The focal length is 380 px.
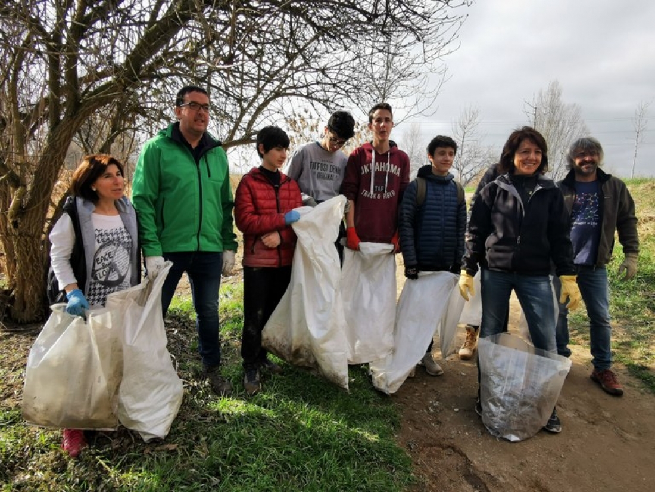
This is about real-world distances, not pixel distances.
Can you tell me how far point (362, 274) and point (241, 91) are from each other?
1.82 meters

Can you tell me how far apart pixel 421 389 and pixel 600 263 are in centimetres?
164

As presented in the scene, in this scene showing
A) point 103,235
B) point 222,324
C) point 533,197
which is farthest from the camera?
point 222,324

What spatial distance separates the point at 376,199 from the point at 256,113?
2.12 meters

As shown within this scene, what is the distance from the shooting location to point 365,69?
4.27 m

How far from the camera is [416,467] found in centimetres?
213

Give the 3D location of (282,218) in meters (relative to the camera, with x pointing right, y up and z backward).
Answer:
(-0.28, 0.17, -2.37)

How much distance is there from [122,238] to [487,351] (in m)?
2.26

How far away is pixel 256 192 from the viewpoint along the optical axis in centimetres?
242

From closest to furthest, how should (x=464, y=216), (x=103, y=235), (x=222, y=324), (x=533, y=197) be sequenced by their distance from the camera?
1. (x=103, y=235)
2. (x=533, y=197)
3. (x=464, y=216)
4. (x=222, y=324)

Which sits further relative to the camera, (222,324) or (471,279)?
(222,324)

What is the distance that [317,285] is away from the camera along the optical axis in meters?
2.44

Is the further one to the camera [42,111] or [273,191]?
[42,111]

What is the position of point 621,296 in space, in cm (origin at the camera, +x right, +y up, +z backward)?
(388, -67, -503)

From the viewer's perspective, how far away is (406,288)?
9.43 feet

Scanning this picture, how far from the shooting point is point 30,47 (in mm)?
2346

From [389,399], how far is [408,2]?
3214 millimetres

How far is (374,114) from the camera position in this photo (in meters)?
2.73

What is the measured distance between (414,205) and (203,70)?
1998 millimetres

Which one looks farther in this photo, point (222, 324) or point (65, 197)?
point (222, 324)

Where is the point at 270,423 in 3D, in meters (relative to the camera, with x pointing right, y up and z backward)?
(-0.33, -1.01, -2.17)

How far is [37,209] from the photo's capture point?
3.20 m

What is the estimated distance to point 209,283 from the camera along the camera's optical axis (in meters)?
2.39
